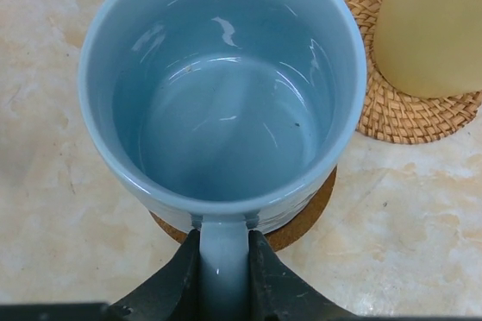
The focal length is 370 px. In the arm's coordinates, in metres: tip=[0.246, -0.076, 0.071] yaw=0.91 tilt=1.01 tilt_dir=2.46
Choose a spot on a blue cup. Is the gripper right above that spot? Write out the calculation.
Blue cup: at (222, 66)
Spot straight below the gripper: (226, 240)
Offset right in the image: about -0.002 m
Offset up in the image: about 0.074 m
Image right, in the arm's axes = (cos(yaw), sin(yaw)) = (cos(0.91), sin(0.91)) = (0.614, 0.790)
Image up, in the arm's axes = (-sin(yaw), cos(yaw)) = (-0.790, 0.614)
Move = offset right * image right + offset up * image up = -0.002 * (0.614, 0.790) + 0.074 * (-0.790, 0.614) = (-0.060, 0.044) m
New position = tip + move = (0.246, -0.076) + (-0.060, 0.044) = (0.186, -0.032) m
Length of the move = sqrt((-0.060)^2 + 0.044^2) = 0.074 m
Lined up (within 0.02 m)? 0.074 >= 0.02, so no
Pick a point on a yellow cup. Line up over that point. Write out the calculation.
Yellow cup: at (466, 35)
Spot straight below the gripper: (226, 240)
Offset right in the image: about 0.088 m
Offset up in the image: about 0.073 m
Image right, in the arm's axes = (cos(yaw), sin(yaw)) = (cos(0.91), sin(0.91)) = (0.614, 0.790)
Image up, in the arm's axes = (-sin(yaw), cos(yaw)) = (-0.790, 0.614)
Move = offset right * image right + offset up * image up = 0.088 * (0.614, 0.790) + 0.073 * (-0.790, 0.614) = (-0.004, 0.114) m
New position = tip + move = (0.246, -0.076) + (-0.004, 0.114) = (0.242, 0.038) m
Length of the move = sqrt((-0.004)^2 + 0.114^2) = 0.114 m
Lined up already (within 0.02 m)? 0.114 >= 0.02, so no
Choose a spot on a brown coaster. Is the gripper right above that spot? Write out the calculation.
Brown coaster: at (404, 118)
Spot straight below the gripper: (226, 240)
Offset right in the image: about 0.102 m
Offset up in the image: about 0.068 m
Image right, in the arm's axes = (cos(yaw), sin(yaw)) = (cos(0.91), sin(0.91)) = (0.614, 0.790)
Image up, in the arm's axes = (-sin(yaw), cos(yaw)) = (-0.790, 0.614)
Move = offset right * image right + offset up * image up = 0.102 * (0.614, 0.790) + 0.068 * (-0.790, 0.614) = (0.009, 0.122) m
New position = tip + move = (0.246, -0.076) + (0.009, 0.122) = (0.255, 0.046) m
Length of the move = sqrt(0.009^2 + 0.122^2) = 0.122 m
Lined up (within 0.02 m)? 0.122 >= 0.02, so no
